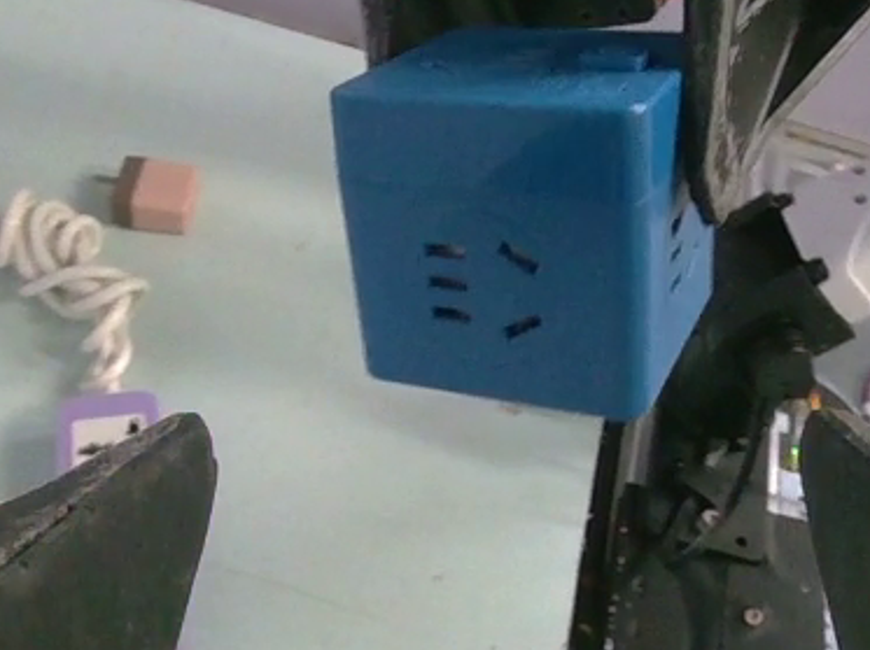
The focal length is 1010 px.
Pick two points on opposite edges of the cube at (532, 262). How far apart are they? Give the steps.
Actual size: about 7.8 cm
Opposite edges: (499, 29), (554, 407)
Size in the image = sqrt((554 - 499)^2 + (407 - 29)^2) = 382 px
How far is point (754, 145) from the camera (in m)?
0.193
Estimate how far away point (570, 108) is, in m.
0.161
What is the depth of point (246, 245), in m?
0.625
